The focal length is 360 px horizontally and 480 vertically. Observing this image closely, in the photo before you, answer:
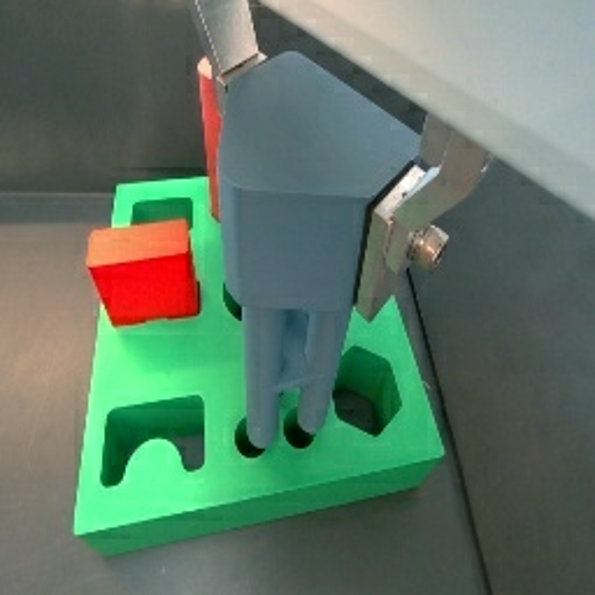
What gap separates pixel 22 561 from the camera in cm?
23.7

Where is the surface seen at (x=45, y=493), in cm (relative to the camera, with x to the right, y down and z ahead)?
(-17.5, 10.5, 25.6)

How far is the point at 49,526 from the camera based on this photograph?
0.810ft

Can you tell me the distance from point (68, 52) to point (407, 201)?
0.366 meters

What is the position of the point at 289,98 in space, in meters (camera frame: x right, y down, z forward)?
(-0.001, -0.054, 0.130)

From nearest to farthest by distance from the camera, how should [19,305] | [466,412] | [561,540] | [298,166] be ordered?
[298,166]
[561,540]
[466,412]
[19,305]

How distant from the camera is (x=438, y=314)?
1.104 feet

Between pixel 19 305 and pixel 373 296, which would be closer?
pixel 373 296

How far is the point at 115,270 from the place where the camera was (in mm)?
234

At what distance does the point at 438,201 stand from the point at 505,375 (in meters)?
0.224

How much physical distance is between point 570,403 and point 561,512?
0.176ft

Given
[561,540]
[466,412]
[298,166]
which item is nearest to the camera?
[298,166]

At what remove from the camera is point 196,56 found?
1.141 feet

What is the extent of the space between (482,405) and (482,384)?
0.042 ft

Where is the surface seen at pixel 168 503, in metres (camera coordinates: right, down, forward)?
(-0.072, 0.092, 0.213)

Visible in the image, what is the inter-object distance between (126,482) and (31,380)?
0.467ft

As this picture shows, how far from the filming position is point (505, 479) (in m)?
0.255

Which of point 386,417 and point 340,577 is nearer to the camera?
point 340,577

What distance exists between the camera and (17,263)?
0.349m

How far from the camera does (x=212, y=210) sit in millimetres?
323

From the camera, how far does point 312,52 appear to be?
355 millimetres

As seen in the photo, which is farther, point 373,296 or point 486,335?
point 486,335
